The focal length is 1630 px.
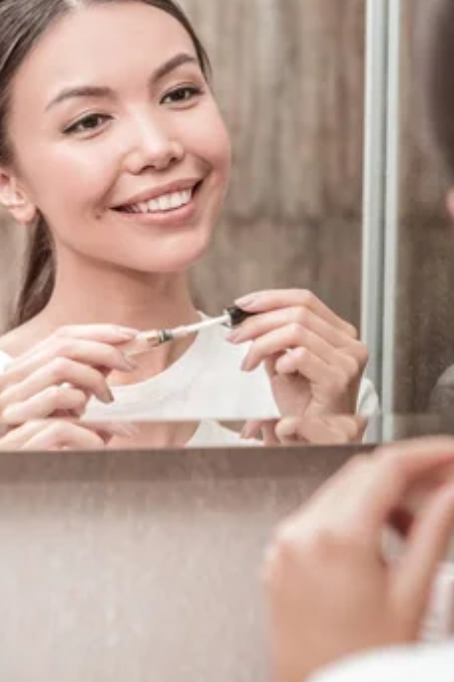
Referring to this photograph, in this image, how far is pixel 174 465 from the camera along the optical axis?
108cm

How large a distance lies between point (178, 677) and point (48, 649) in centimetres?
9

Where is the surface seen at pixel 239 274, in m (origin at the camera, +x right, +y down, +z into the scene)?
(0.01, -0.04, 1.05)

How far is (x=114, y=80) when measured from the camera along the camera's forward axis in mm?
1022

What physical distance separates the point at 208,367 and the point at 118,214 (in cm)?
11

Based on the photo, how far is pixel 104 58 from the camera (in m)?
1.02

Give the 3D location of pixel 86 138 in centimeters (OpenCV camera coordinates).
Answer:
(-9, -13, 102)

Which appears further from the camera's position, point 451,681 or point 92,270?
point 92,270

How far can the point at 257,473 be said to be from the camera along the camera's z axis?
110cm

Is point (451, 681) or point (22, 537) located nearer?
point (451, 681)

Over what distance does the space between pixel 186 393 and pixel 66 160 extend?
17 centimetres

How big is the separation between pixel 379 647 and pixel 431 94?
0.22 m

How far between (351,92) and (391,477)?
1.46 ft

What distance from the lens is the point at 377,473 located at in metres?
0.69

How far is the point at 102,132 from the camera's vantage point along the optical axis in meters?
1.02

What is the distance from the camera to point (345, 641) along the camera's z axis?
64cm

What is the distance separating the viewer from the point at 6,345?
102cm

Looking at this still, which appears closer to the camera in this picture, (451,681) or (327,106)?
(451,681)

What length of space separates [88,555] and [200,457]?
10cm

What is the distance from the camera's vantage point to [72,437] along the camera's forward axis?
1.03 metres

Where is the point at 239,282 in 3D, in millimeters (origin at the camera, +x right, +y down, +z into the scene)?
(8, -38, 1048)
